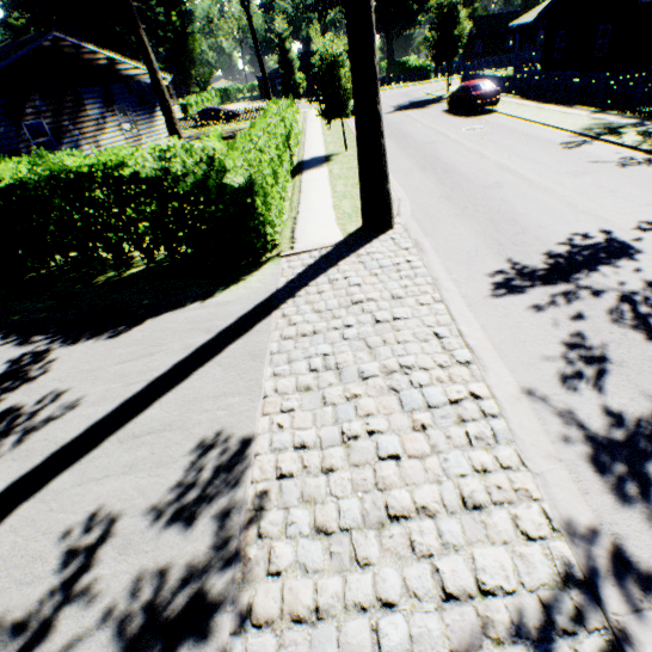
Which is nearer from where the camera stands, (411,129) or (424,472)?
(424,472)

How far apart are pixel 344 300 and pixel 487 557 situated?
4999 millimetres

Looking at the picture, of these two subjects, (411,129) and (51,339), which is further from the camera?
(411,129)

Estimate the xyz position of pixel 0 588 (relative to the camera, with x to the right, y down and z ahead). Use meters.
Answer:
(-3.34, 2.70, 4.14)

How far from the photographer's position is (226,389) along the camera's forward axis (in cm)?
608

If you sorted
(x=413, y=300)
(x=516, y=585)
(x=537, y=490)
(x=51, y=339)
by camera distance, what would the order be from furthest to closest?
1. (x=51, y=339)
2. (x=413, y=300)
3. (x=537, y=490)
4. (x=516, y=585)

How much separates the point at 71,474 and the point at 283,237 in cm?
751

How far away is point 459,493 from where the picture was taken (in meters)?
4.02

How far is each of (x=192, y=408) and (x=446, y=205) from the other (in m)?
9.07

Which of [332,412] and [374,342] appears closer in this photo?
[332,412]

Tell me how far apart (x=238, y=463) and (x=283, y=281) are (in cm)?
478

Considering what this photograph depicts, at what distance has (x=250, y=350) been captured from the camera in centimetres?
683

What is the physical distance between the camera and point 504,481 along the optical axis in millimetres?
4062

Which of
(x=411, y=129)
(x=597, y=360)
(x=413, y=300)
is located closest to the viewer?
(x=597, y=360)

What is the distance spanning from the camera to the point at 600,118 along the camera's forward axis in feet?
56.8

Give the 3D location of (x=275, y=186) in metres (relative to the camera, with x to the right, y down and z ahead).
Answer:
(-1.47, -4.08, 11.19)

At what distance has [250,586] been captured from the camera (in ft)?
12.2

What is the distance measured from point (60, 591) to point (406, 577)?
345 cm

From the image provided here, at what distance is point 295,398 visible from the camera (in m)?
5.64

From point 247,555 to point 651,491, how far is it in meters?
4.13

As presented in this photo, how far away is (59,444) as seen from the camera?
5.70m

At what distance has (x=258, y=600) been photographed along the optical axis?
360cm

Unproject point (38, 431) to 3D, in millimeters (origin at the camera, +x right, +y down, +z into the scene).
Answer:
(-4319, 1587, 5995)
